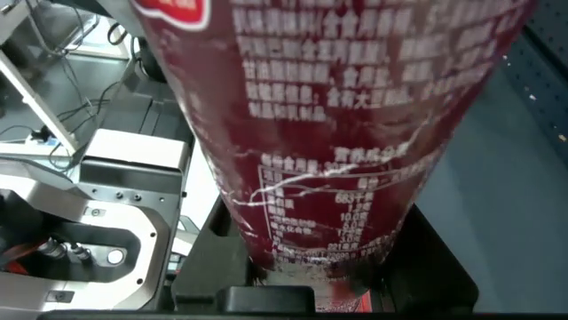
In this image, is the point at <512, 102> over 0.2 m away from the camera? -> Yep.
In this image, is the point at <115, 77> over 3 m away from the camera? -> Nope.
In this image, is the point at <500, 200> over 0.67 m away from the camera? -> Nope.
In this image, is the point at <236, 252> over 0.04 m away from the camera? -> Yep.
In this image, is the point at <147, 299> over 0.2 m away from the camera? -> Yep.
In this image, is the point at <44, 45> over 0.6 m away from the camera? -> Yep.
